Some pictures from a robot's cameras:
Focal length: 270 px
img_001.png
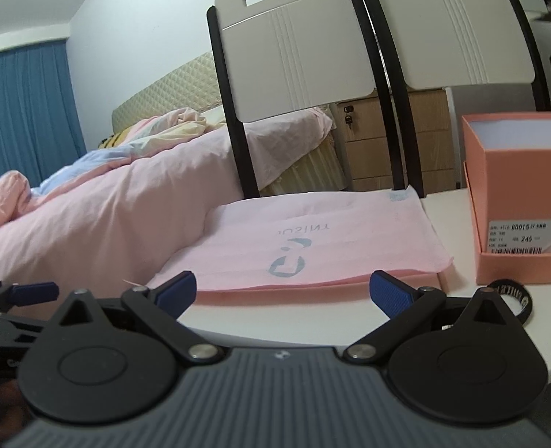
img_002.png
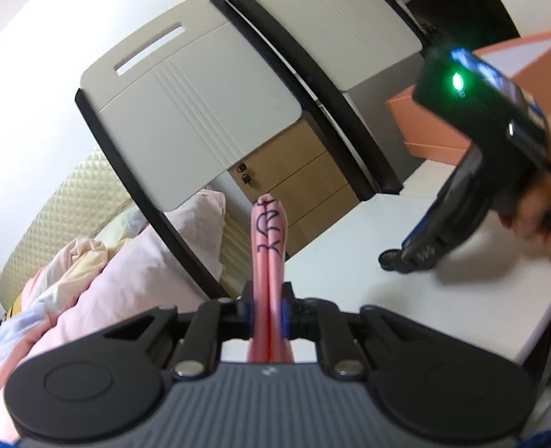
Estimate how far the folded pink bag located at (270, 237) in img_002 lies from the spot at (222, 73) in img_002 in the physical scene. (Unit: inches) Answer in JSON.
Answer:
{"result_in": 15.3}
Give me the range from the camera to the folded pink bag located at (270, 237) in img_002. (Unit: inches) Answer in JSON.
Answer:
{"result_in": 5.5}
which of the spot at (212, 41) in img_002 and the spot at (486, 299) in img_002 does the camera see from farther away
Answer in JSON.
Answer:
{"result": "spot at (212, 41) in img_002"}
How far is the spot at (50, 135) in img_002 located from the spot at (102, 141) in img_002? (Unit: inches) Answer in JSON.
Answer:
{"result_in": 52.4}
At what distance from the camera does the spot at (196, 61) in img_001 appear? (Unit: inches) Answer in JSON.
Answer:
{"result_in": 56.1}
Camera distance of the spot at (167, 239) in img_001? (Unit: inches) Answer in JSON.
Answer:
{"result_in": 16.5}
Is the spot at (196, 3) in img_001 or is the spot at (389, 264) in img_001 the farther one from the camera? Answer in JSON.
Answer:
{"result": "spot at (196, 3) in img_001"}
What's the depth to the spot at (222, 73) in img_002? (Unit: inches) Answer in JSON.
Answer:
{"result_in": 16.1}
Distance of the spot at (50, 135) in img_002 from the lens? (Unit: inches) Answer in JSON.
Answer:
{"result_in": 44.5}
